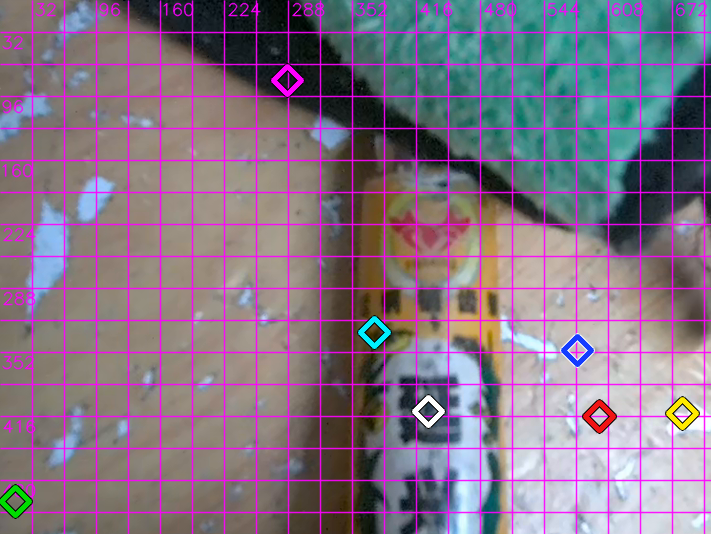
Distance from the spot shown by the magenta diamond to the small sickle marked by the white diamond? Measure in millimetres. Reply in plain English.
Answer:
I'd say 54 mm.
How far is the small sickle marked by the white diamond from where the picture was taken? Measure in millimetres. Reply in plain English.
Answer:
About 82 mm from the camera.
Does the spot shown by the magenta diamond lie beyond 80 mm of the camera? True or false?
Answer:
True.
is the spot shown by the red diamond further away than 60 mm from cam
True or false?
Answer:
True.
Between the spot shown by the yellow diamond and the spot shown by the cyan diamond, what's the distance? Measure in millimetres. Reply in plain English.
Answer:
approx 64 mm
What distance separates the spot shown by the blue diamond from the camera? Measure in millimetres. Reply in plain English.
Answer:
Estimated at 110 mm.
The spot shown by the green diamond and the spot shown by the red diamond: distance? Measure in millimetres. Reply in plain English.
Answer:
Roughly 91 mm.
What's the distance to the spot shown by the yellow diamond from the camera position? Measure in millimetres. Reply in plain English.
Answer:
It's about 112 mm away.
